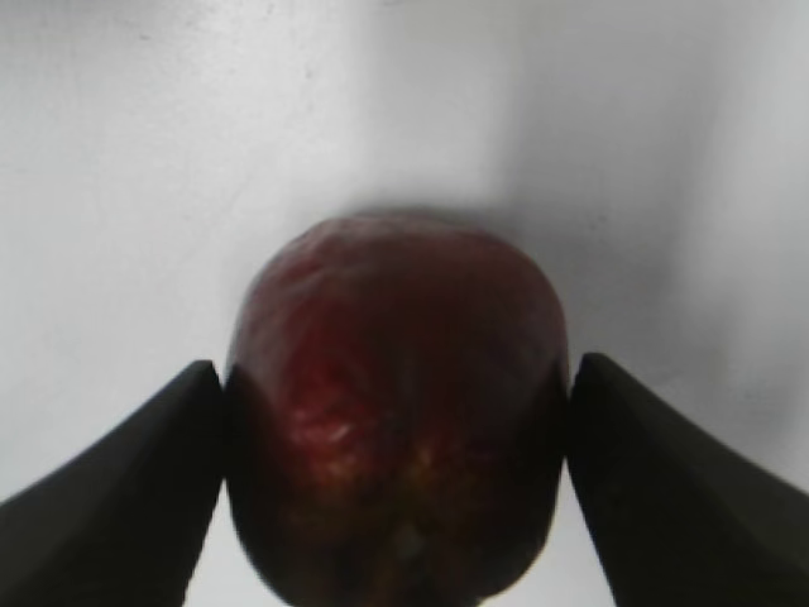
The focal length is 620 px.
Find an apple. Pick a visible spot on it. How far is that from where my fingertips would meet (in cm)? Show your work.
Where the fingertips would meet: at (401, 410), depth: about 12.1 cm
Apple: at (397, 382), depth: about 8.7 cm
Ahead = object depth - fingertip depth = 8.7 - 12.1 = -3.4 cm
Right of the fingertips: about 0.0 cm
Down from the fingertips: about -1.1 cm
Total distance = sqrt(ahead^2 + right^2 + down^2) = sqrt((-3.4)^2 + 0.0^2 + (-1.1)^2) = 3.6 cm
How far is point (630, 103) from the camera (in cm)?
13.3
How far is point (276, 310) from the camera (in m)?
0.099
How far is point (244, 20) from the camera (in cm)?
12.6
